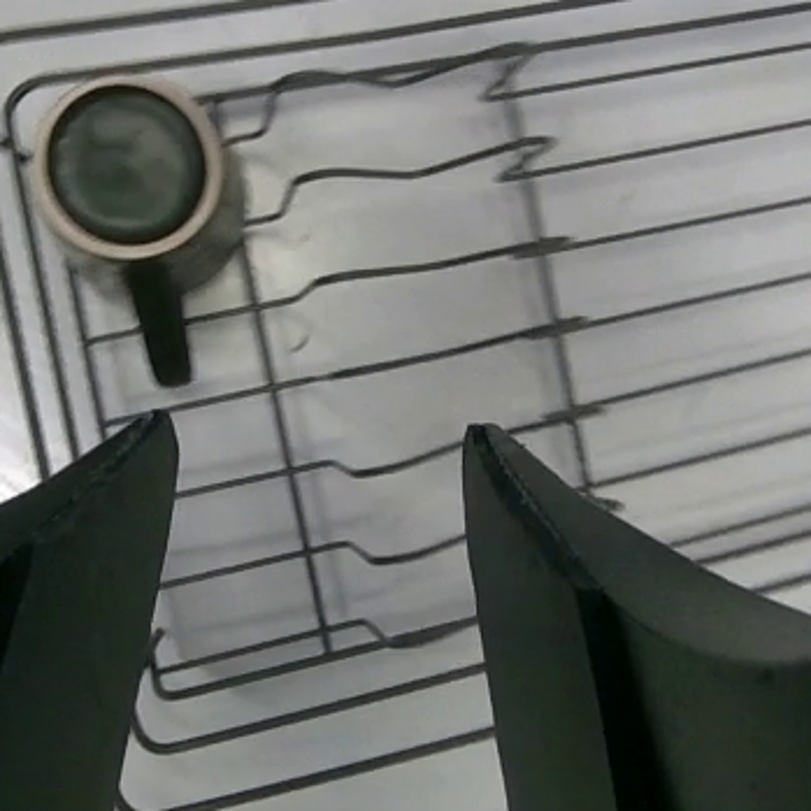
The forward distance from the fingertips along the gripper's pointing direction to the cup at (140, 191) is 10.2 centimeters.
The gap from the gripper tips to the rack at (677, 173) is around 27.7 centimeters.
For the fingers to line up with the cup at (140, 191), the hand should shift 5.2 centimeters left.
